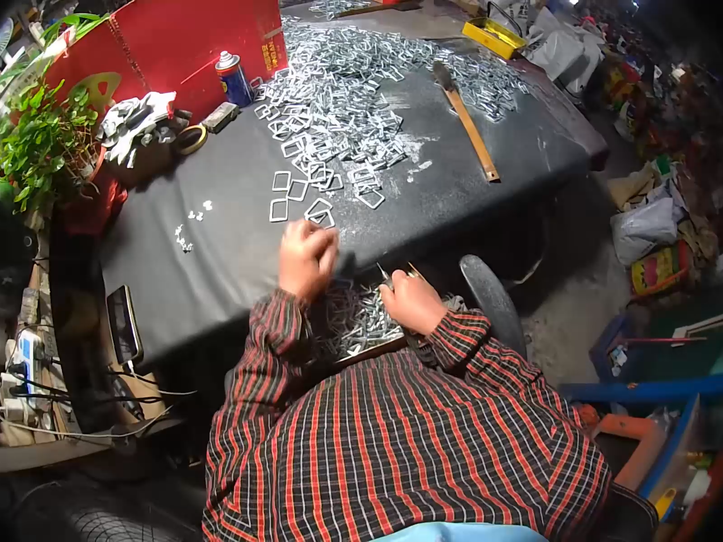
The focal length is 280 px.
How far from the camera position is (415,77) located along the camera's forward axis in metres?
0.665

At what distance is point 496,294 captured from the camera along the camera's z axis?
0.512 meters

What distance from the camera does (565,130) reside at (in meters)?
0.663

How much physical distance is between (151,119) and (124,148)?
3.64 inches

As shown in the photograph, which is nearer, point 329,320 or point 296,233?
point 296,233

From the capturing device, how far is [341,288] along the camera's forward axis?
1.693ft

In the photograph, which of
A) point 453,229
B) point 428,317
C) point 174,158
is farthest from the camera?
point 453,229

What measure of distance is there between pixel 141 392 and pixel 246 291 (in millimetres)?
525

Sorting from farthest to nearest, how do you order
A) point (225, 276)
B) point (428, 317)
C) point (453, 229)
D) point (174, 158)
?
point (453, 229) → point (174, 158) → point (225, 276) → point (428, 317)

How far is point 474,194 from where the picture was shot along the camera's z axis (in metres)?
0.541

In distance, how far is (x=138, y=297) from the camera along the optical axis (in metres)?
0.433

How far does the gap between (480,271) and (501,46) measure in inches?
38.58

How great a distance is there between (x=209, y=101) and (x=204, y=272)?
0.458m

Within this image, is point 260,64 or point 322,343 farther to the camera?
point 260,64

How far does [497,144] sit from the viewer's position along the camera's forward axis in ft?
1.952

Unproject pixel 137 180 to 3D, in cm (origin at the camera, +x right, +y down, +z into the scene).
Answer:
(-53.1, -21.7, 47.7)

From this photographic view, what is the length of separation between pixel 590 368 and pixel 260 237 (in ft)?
5.655

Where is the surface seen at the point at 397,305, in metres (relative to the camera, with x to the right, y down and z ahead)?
(0.054, 0.053, 0.420)

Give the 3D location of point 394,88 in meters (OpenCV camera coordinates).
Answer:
(0.094, -0.497, 0.640)

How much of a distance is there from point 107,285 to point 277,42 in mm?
758

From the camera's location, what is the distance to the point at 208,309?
44.6 centimetres

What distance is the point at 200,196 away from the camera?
51.1cm

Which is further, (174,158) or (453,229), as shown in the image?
(453,229)
